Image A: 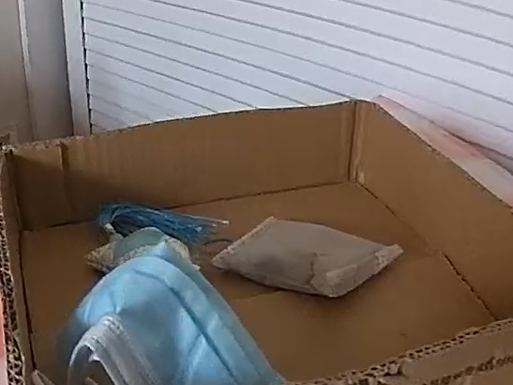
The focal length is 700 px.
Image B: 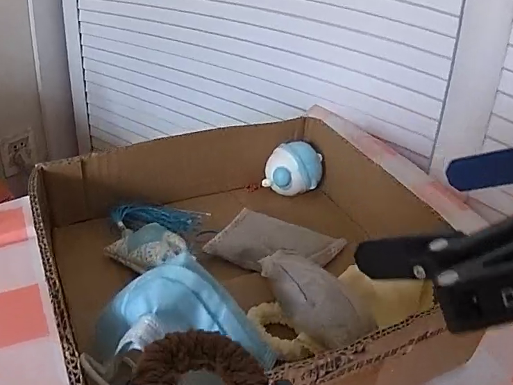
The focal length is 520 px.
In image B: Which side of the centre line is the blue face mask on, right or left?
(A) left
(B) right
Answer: A
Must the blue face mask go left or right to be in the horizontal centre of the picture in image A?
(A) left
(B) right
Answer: B
